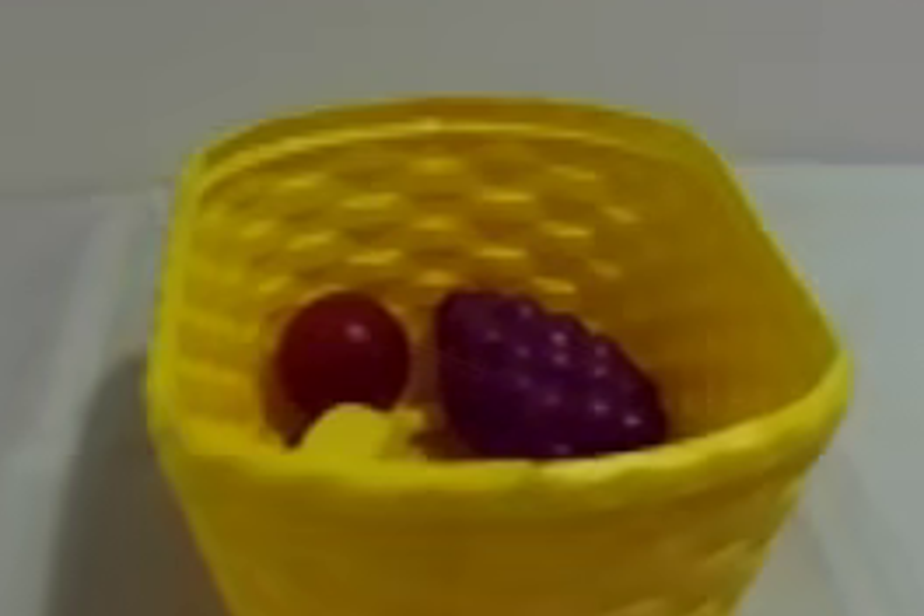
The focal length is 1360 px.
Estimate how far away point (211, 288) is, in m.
0.458
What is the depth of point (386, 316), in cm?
51.0
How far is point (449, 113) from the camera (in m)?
0.511
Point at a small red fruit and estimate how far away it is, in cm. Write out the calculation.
Pixel: (341, 362)
Endpoints: (279, 364), (406, 342)
Span in pixels = √((406 - 279)² + (364 - 342)²) = 129 px
Actual span ≈ 4.8 cm
Depth = focal length × actual span / span in pixels = 1360 × 4.8 / 129 = 50.6 cm
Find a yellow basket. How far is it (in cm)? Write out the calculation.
Pixel: (470, 593)
Endpoints: (152, 420), (838, 420)
Span in pixels = 838 - 152 = 686 px
Actual span ≈ 16.7 cm
Depth = focal length × actual span / span in pixels = 1360 × 16.7 / 686 = 33.1 cm
